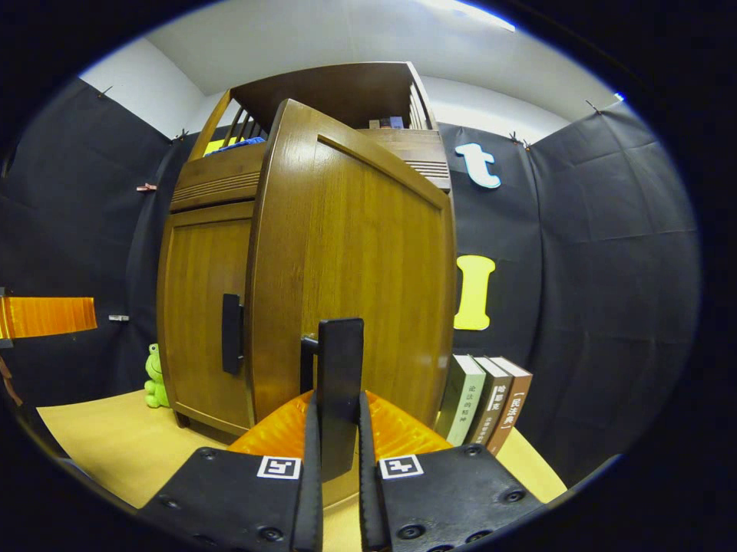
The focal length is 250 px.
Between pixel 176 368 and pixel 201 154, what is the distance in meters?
0.595

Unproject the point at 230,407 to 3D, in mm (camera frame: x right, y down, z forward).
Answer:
(-251, 285, 347)

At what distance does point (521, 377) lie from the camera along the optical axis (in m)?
0.358

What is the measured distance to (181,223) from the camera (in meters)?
0.379

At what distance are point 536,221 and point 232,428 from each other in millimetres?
1321

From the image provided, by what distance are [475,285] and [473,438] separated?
0.654 metres

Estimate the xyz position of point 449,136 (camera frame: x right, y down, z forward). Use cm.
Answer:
(39.9, -72.7, 93.0)

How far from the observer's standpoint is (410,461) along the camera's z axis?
0.189 ft

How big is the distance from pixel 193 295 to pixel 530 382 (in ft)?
2.169

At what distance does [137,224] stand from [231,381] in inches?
40.20

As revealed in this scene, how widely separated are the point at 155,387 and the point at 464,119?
183.5cm

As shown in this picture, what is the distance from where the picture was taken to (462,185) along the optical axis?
2.963 ft

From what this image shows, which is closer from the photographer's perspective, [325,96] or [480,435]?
[480,435]

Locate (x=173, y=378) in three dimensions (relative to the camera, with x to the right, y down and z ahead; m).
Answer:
(-0.408, 0.251, 0.357)

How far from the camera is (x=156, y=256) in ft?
2.629

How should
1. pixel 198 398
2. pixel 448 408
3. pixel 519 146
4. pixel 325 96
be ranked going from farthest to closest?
1. pixel 519 146
2. pixel 325 96
3. pixel 448 408
4. pixel 198 398

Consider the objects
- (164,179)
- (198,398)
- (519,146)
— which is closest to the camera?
(198,398)

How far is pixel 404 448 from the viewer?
69 mm

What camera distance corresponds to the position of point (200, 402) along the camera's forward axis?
34.9 cm

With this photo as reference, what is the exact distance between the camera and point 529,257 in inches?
35.22

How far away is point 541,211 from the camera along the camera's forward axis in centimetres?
89.2

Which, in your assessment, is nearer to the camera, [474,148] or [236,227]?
[236,227]

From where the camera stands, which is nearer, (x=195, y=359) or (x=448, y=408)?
(x=195, y=359)
